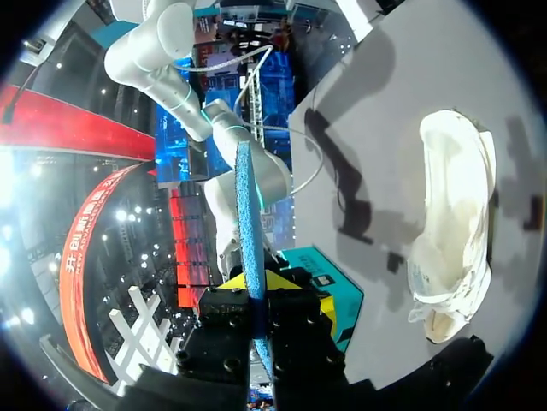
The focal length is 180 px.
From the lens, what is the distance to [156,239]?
5.355 m

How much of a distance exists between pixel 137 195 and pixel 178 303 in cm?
397.2

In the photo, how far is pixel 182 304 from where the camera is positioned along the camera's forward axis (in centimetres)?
523.3

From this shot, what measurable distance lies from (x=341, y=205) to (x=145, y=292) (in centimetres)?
598.0

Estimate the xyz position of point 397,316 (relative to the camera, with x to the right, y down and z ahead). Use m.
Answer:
(0.265, 0.226, 0.243)

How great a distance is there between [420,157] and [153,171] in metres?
6.251

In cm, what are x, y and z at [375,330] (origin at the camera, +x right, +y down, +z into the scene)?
(26.3, 30.4, 30.2)

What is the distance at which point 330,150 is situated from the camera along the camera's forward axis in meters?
0.518

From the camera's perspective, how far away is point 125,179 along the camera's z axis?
389.6 cm

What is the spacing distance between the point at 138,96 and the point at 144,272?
5767mm

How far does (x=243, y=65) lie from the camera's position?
2.181 m

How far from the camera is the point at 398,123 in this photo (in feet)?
0.775

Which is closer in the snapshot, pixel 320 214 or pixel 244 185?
pixel 244 185

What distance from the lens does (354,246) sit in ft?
1.419

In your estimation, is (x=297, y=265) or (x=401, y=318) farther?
(x=297, y=265)

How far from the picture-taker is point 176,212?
17.691 ft
